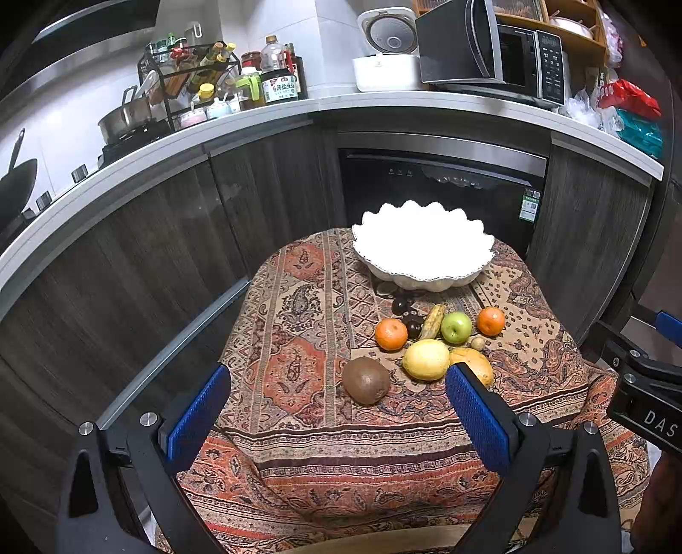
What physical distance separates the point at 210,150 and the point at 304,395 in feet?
1.63

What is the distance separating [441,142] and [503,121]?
0.574 ft

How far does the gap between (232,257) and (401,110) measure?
1.855 feet

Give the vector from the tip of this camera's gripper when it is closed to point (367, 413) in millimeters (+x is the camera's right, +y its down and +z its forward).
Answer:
(38, 122, 176)

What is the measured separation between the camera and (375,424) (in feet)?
0.96

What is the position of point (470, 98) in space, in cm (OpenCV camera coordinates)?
(29.3, -42.3, 40.7)

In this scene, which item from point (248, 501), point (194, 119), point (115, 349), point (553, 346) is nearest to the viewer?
point (248, 501)

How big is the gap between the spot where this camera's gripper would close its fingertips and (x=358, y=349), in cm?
26.4

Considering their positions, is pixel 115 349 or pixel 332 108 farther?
pixel 332 108

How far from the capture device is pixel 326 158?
75.5 cm

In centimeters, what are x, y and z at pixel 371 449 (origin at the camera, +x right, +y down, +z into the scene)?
(4.0, 18.8, 26.8)

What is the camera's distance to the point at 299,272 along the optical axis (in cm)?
54.9

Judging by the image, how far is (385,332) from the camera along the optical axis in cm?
36.3

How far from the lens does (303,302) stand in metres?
0.47

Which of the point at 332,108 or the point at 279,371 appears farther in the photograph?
the point at 332,108

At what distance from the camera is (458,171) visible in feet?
1.87

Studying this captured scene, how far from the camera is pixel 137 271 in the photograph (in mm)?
392

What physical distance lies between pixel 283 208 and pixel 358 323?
420 millimetres

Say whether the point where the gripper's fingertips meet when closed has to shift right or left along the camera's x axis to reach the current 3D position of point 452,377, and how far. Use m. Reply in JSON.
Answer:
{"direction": "right", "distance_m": 0.052}

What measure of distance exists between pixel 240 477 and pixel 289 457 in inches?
2.69

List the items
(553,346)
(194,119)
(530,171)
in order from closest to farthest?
(553,346)
(530,171)
(194,119)

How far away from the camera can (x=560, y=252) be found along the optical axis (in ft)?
1.69

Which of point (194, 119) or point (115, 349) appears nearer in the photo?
point (115, 349)

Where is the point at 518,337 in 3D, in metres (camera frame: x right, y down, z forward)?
(0.294, 0.078, 0.348)

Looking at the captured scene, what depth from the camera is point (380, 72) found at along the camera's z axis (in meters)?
0.67

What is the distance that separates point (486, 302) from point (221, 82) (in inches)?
40.60

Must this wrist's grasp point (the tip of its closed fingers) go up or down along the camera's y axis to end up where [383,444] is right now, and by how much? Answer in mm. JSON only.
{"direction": "down", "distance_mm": 149}
